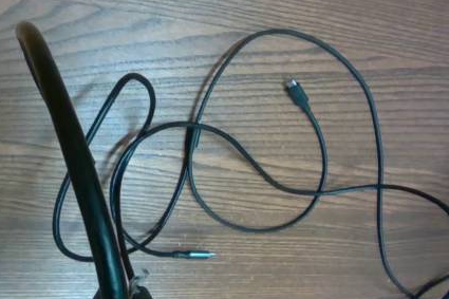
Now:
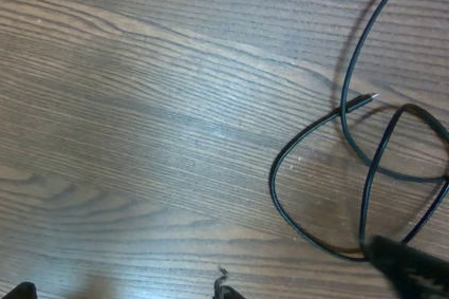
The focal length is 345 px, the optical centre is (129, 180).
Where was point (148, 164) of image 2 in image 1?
[44, 276]
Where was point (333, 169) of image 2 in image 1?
[215, 236]
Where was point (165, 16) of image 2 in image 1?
[28, 133]
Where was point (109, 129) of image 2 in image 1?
out of view
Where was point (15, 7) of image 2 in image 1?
out of view
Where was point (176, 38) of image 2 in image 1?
[45, 152]
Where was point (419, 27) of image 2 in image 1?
[256, 105]
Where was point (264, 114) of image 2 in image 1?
[145, 204]
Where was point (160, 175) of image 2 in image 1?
[58, 284]
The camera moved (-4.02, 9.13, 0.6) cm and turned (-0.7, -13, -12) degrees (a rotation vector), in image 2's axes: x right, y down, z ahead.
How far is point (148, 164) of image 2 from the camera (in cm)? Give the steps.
In image 1: (44, 276)
Lens distortion: small
With the camera's turn undone = (44, 276) rotated by (0.7, 13, 12) degrees = (107, 257)
Shift in y = 257 - 164 = 93 px
Pixels from centre = 257 - 180 = 77 px
Depth = (focal length * move down - pixels from centre * move ahead) / shift = (345 * 9.13 - 77 * 0.6) / 93 = (3149.85 - 46.2) / 93 = 3103.65 / 93 = 33.4 cm
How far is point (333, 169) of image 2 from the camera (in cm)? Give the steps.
In image 1: (215, 236)
Lens distortion: small
With the camera's turn undone = (215, 236) rotated by (0.7, 13, 12) degrees = (289, 263)
Shift in y = 263 - 169 = 94 px
Pixels from centre = 263 - 180 = 83 px
Depth = (focal length * move down - pixels from centre * move ahead) / shift = (345 * 9.13 - 83 * 0.6) / 94 = (3149.85 - 49.8) / 94 = 3100.05 / 94 = 33.0 cm
